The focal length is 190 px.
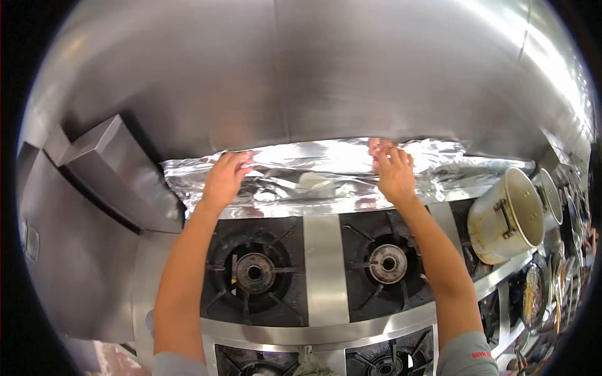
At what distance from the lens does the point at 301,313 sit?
15.32 inches

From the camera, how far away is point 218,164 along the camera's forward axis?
15.09 inches

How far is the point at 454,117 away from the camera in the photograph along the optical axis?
0.805 metres

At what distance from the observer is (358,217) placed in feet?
1.716

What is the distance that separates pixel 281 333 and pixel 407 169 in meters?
0.529

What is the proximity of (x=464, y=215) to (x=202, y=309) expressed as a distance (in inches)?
34.50

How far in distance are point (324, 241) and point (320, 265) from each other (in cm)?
6.5

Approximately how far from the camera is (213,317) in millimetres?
368

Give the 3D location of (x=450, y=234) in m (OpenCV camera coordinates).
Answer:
(0.446, 0.161, 0.479)

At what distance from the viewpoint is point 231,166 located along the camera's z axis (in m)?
0.395

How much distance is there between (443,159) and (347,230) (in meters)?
0.358

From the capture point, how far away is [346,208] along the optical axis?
21.15 inches

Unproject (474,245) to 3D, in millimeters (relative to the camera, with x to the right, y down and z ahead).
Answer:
(531, 197, 426)

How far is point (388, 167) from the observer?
40.7 cm

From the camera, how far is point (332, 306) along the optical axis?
1.302ft

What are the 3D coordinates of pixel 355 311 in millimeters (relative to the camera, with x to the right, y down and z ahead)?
(111, 315, 393)
